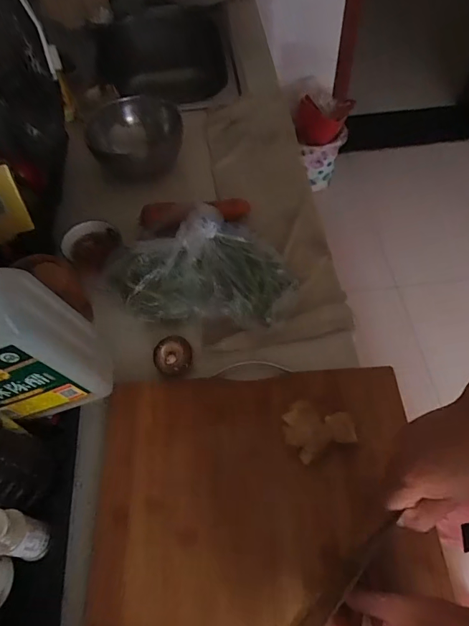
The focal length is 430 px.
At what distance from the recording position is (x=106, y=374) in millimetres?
480

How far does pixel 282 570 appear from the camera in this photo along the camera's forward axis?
0.439m

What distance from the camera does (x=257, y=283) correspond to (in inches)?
22.89

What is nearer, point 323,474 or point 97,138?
point 323,474

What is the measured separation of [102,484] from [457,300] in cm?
166.6

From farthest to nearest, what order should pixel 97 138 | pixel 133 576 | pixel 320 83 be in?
pixel 320 83
pixel 97 138
pixel 133 576

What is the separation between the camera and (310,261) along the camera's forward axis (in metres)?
0.646

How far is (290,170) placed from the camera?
3.130ft

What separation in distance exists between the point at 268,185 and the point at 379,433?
2.007 ft

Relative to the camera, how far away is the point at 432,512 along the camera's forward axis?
373 millimetres

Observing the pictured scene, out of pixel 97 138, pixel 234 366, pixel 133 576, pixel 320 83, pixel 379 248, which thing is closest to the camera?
pixel 133 576

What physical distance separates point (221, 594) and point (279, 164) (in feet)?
2.648

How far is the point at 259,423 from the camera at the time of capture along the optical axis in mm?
518

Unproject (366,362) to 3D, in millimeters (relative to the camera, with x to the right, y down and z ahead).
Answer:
(539, 204, 1756)

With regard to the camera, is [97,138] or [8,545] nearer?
[8,545]

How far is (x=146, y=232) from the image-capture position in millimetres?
689

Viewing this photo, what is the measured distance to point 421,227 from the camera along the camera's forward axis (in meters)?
1.849

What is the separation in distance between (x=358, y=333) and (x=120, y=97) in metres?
1.259

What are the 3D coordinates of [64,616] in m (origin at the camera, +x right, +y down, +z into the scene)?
(-0.170, 0.302, 0.427)

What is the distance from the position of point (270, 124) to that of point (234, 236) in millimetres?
467

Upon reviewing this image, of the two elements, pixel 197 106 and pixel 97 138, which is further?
pixel 197 106

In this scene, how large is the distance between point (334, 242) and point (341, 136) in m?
0.561

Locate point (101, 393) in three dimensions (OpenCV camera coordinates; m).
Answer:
(-0.152, 0.092, 0.489)
